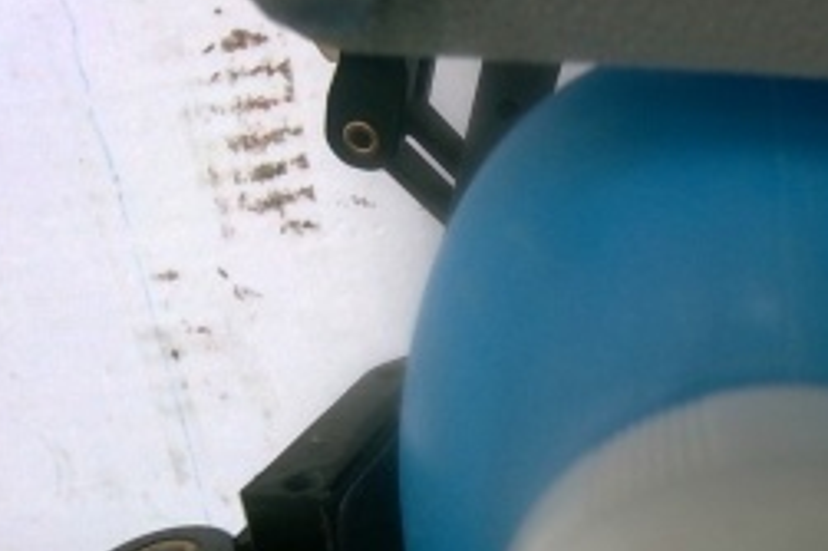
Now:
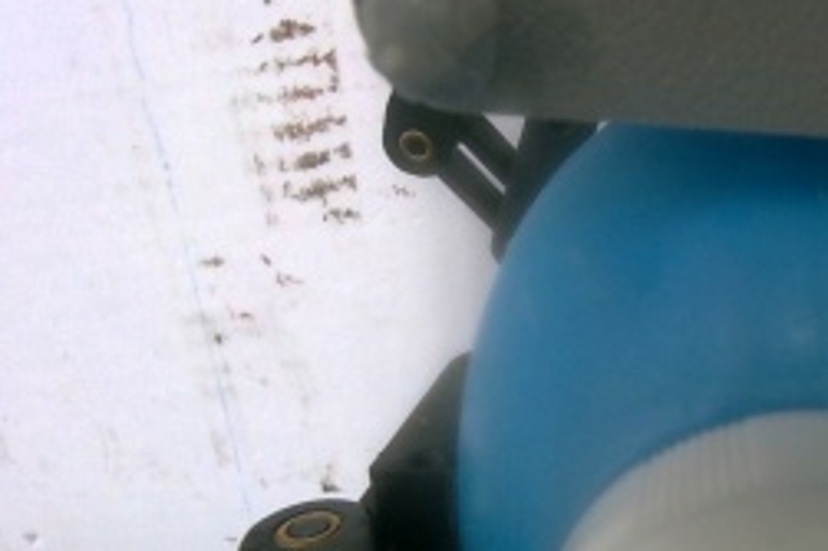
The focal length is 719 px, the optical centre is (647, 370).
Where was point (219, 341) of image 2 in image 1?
[175, 357]
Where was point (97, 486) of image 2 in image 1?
[50, 509]
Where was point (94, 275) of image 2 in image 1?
[42, 292]
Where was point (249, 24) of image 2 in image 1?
[199, 34]
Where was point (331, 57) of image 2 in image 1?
[285, 67]
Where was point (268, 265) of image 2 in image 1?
[225, 278]
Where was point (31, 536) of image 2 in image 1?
out of view
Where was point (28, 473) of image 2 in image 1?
out of view
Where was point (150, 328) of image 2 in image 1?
[103, 344]
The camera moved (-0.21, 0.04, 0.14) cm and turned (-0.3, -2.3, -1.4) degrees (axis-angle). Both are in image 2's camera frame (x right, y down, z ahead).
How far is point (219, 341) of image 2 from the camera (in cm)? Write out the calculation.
In image 1: (175, 357)
Lens distortion: small
Without the rotation = (175, 357) rotated by (0.3, 2.3, 1.4) degrees = (216, 343)
Parallax in x = 216 - 219 = -3 px, too small to triangulate
Depth ≈ 29.3 cm
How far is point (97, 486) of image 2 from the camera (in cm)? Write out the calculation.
In image 1: (50, 509)
Lens distortion: small
Without the rotation = (50, 509) rotated by (0.3, 2.3, 1.4) degrees = (95, 487)
Parallax in x = 95 - 97 = -2 px, too small to triangulate
Depth ≈ 32.0 cm
